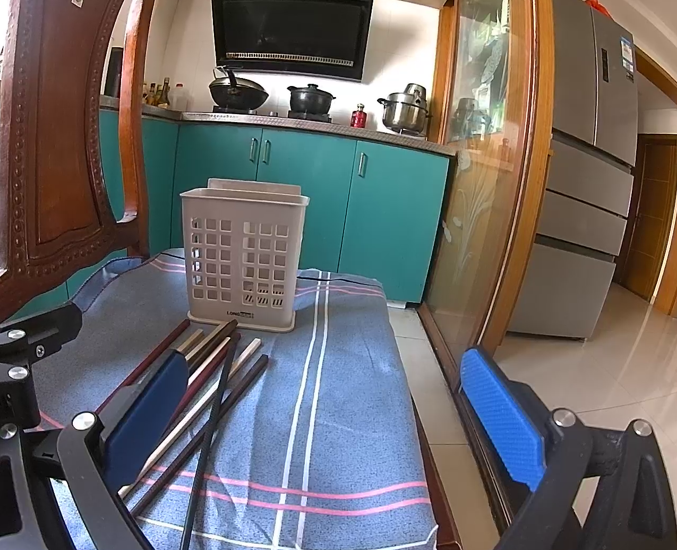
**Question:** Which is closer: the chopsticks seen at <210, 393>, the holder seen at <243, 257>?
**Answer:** The chopsticks is nearer the lens.

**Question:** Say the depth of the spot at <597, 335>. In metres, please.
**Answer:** Estimated at 1.520 m.

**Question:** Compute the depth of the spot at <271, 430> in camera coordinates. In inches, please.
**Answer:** I'd say 8.7 in.

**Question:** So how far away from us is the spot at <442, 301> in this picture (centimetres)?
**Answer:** I'd say 131.9 cm.

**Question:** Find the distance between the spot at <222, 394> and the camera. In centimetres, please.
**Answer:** It's roughly 24.5 cm from the lens.

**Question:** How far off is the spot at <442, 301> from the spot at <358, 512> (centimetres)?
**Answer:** Close to 123.8 cm.

